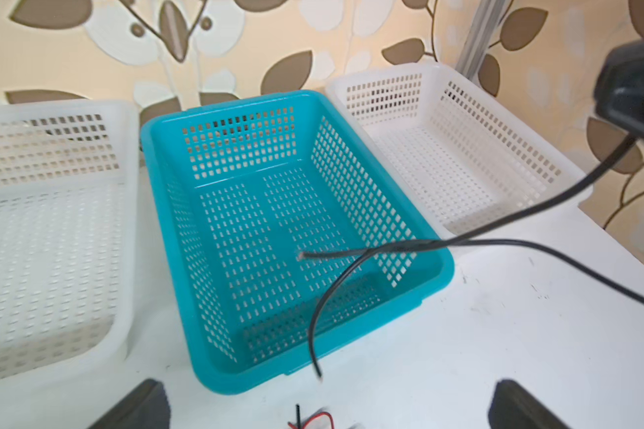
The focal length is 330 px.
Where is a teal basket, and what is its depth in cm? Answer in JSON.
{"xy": [228, 110], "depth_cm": 46.7}
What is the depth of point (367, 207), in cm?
44.0
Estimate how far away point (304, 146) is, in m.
0.547
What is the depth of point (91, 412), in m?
0.316
